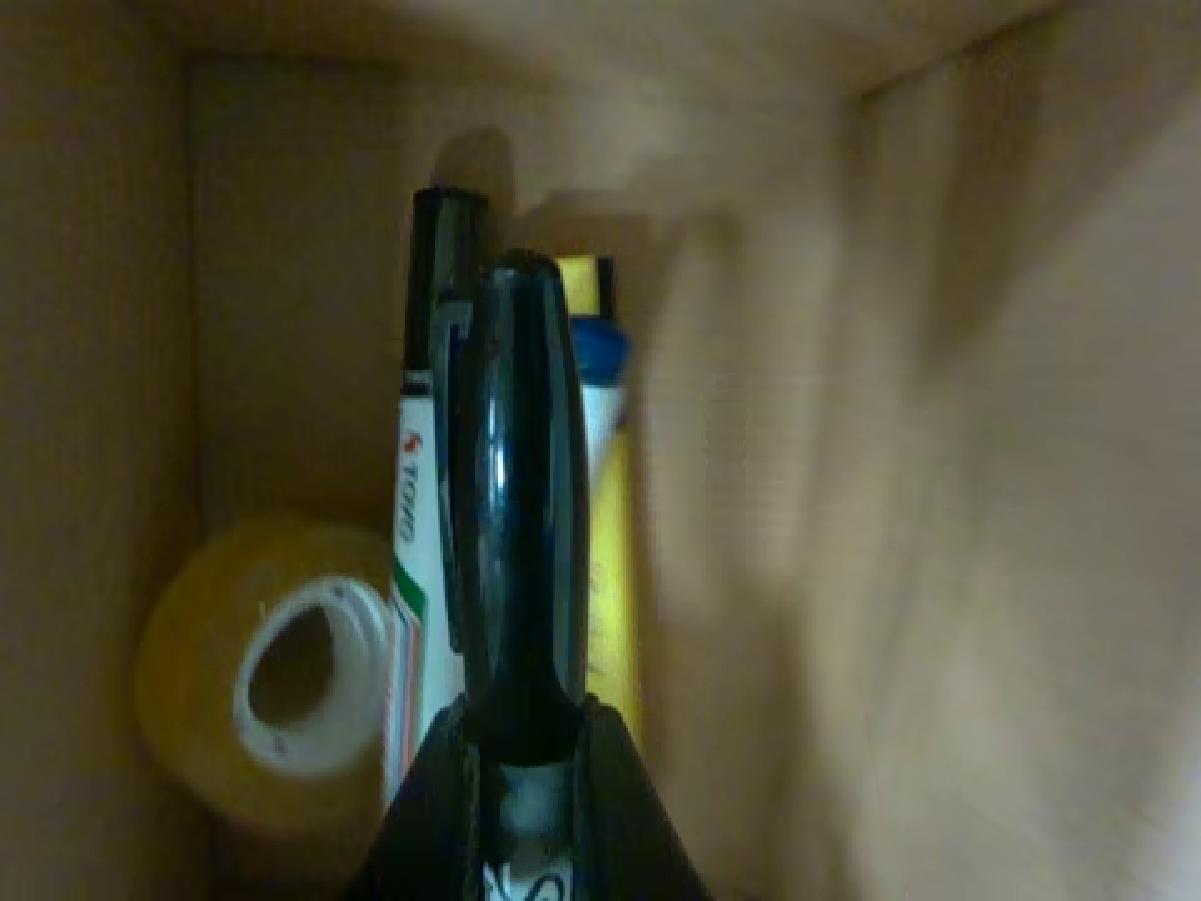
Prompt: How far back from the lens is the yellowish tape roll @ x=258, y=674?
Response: 15 centimetres.

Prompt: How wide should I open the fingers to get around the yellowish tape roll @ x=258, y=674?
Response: 4 centimetres.

